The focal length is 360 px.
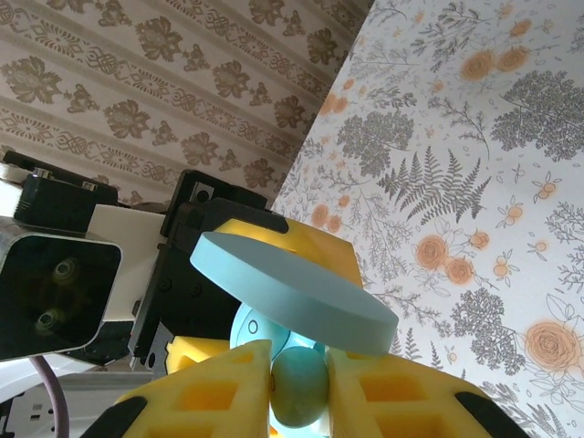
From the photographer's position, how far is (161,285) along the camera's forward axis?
18.6 cm

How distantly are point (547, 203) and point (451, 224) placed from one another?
0.097 meters

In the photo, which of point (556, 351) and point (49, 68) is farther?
point (49, 68)

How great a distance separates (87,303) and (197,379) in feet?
0.401

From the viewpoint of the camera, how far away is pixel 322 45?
0.704 metres

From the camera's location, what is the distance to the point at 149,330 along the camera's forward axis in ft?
0.609

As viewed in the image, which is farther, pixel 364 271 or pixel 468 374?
pixel 364 271

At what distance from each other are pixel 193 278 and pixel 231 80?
0.545 m

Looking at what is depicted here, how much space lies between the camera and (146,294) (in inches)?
7.47

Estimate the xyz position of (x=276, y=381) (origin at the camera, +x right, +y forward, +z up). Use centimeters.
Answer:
(-0.4, 8.4, -3.8)

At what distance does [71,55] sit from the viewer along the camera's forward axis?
1.738ft

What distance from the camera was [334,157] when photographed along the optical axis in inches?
23.89

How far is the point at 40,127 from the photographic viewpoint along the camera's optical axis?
0.550 metres

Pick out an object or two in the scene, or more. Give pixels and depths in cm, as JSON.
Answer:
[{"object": "held earbud", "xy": [299, 394], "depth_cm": 8.0}]

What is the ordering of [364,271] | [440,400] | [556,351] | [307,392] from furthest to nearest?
[364,271] → [556,351] → [307,392] → [440,400]

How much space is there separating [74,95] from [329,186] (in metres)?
0.430

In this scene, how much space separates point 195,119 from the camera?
2.147 feet

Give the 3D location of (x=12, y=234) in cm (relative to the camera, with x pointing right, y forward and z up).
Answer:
(-10.9, 13.6, -0.6)
